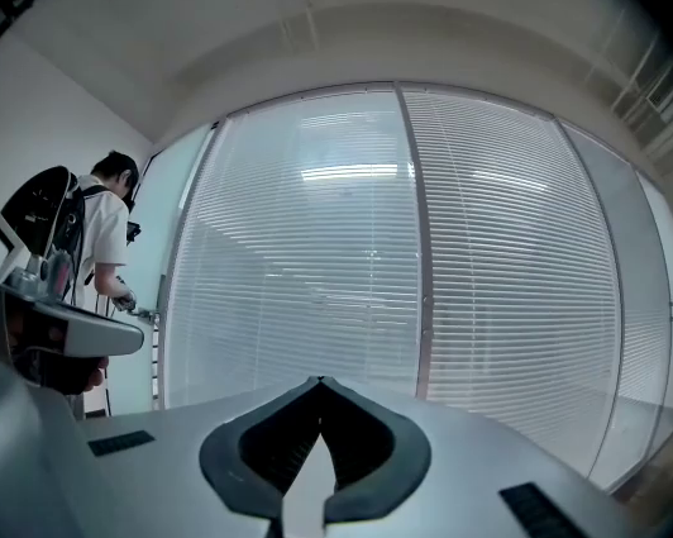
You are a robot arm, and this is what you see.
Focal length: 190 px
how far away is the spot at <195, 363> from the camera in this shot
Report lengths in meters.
0.595 meters.
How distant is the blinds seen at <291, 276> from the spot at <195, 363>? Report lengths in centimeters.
54.6 centimeters.
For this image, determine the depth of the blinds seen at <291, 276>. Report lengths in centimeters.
62.4 centimeters.
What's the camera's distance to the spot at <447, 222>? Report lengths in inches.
22.5 inches.
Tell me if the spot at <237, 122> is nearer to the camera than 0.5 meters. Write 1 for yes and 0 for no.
0
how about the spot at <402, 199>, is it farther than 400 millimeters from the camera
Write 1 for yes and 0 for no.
1
